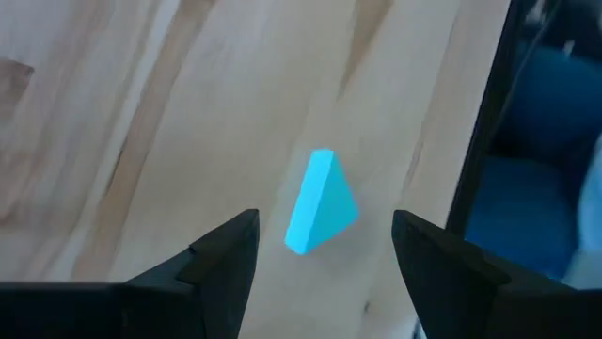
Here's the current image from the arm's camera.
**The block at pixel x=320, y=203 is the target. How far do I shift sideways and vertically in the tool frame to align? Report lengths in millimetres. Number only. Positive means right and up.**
-1, -21

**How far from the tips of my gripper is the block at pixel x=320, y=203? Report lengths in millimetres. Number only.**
66

